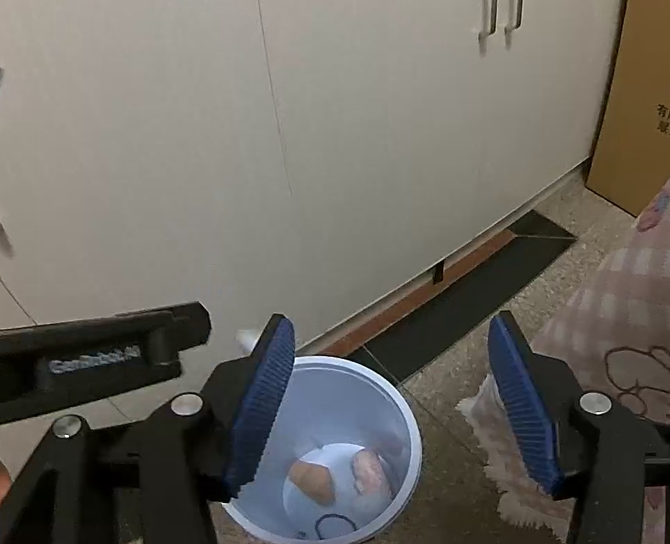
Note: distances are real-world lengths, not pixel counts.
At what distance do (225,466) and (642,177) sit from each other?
1.189 m

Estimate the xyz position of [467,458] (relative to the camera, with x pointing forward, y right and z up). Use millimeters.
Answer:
(663, 214, -326)

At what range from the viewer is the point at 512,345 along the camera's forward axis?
97 mm

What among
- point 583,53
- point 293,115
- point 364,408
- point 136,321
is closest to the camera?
point 136,321

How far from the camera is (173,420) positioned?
0.254ft

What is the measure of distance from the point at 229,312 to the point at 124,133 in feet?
1.018

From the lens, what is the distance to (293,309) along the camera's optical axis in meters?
0.695

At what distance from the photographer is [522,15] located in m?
0.568

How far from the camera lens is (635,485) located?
0.166 feet

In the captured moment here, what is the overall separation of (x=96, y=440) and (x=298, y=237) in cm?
53.9

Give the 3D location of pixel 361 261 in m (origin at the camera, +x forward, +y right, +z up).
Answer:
(0.720, 0.044, 0.018)

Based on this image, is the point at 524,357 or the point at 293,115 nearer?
the point at 524,357

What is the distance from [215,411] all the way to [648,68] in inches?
43.66

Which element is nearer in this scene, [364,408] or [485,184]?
[364,408]

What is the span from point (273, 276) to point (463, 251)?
46.5 centimetres

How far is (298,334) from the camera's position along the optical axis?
2.446 feet

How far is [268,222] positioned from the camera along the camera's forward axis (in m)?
0.560

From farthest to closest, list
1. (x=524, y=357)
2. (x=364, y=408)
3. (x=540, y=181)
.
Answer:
(x=540, y=181) → (x=364, y=408) → (x=524, y=357)

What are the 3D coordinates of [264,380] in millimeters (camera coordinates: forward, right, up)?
(97, -17, -25)

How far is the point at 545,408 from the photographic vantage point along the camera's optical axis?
0.074m

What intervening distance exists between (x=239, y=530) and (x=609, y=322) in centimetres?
67.9

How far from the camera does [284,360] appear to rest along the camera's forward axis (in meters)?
0.114

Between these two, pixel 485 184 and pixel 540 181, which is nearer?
pixel 485 184
